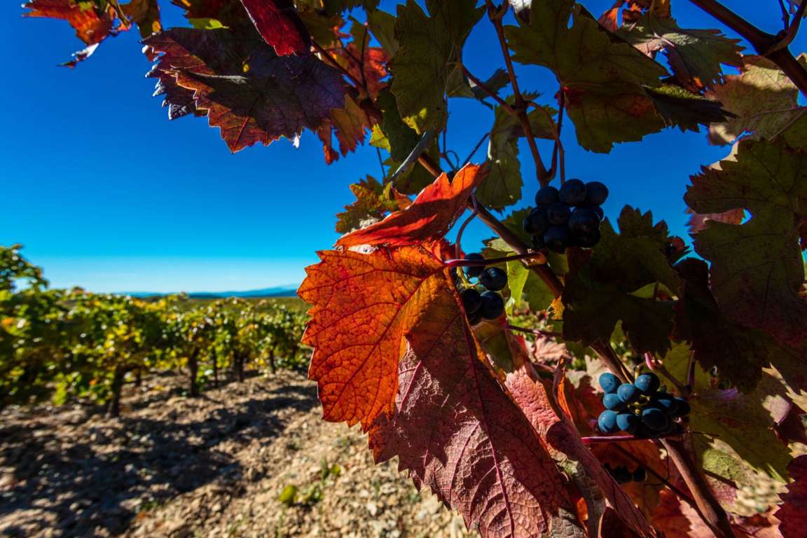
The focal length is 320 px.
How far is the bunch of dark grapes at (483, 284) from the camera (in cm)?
20.6
